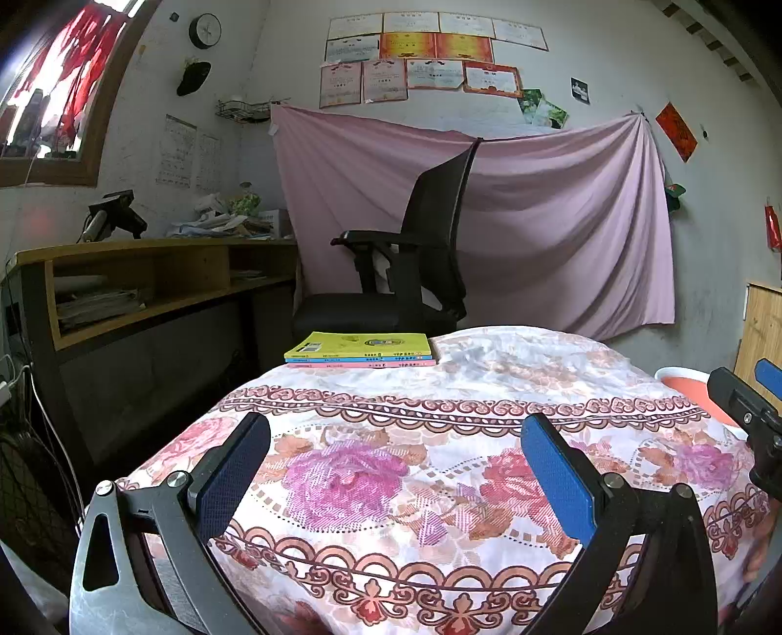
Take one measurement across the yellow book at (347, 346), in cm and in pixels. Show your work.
Real size: about 20.7 cm
Edges: (295, 346), (429, 346)
Apparent size = 429 - 295 = 134 px
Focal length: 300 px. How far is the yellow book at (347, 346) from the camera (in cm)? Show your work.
Depth = focal length * real size / apparent size = 300 * 20.7 / 134 = 46.3 cm
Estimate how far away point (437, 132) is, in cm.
101.9
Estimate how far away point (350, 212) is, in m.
1.107
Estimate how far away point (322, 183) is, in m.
1.081
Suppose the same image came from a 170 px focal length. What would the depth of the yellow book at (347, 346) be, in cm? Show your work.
Depth = focal length * real size / apparent size = 170 * 20.7 / 134 = 26.3 cm
